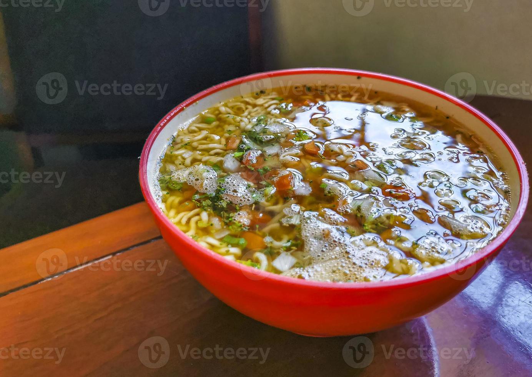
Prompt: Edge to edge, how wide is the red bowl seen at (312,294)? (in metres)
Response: 0.163 metres

